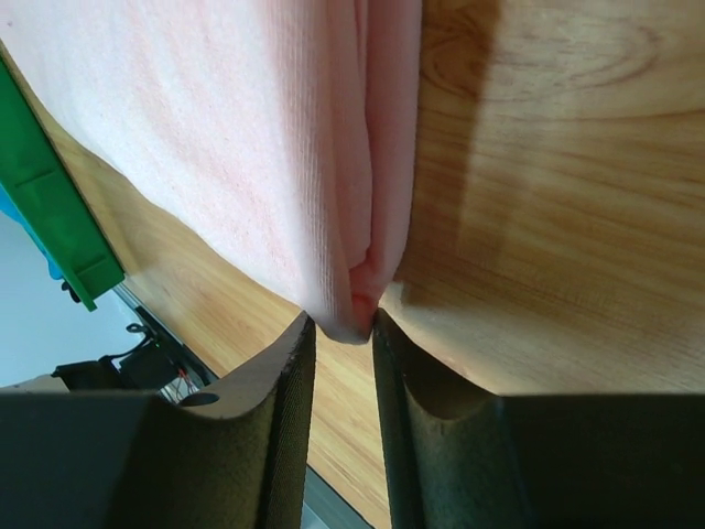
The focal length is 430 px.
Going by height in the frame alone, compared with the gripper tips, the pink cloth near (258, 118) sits higher.
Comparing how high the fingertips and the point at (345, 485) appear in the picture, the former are higher.
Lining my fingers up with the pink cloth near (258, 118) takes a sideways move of 2.1 cm left.
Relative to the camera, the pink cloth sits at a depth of 10.6 cm.
